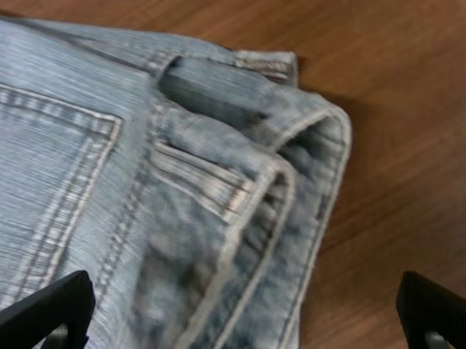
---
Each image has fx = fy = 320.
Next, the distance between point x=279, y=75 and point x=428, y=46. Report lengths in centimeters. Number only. 9.4
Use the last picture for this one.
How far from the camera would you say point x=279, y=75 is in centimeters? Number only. 18.9
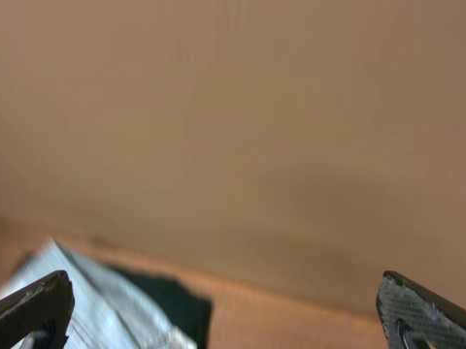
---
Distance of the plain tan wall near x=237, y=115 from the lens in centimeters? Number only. 25.8
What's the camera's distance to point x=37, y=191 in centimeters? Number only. 40.1
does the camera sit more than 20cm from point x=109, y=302 Yes
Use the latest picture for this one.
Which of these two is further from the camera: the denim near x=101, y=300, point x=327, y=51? denim near x=101, y=300
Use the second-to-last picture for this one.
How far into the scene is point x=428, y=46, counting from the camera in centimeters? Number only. 18.6
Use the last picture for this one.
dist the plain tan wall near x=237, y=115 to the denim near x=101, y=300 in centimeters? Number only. 27.8
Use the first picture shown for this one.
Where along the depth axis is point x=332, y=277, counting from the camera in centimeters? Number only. 18.2
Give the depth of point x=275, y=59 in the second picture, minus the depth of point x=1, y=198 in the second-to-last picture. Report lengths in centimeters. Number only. 3.2
